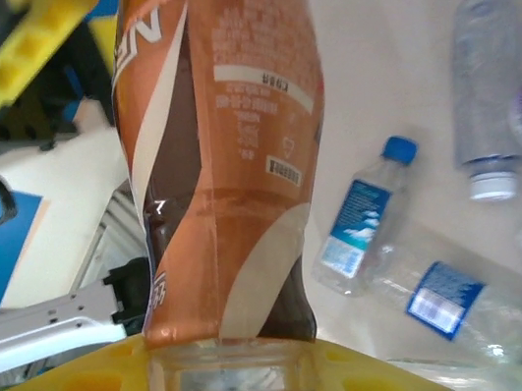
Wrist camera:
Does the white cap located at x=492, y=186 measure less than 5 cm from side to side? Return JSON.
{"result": true}

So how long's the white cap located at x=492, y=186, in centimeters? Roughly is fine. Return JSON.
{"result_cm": 4}

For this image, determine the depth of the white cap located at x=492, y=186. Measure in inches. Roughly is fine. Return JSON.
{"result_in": 12}

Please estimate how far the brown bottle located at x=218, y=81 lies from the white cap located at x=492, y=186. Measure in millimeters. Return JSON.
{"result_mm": 326}

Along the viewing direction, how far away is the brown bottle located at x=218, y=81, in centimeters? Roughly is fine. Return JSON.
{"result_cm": 8}

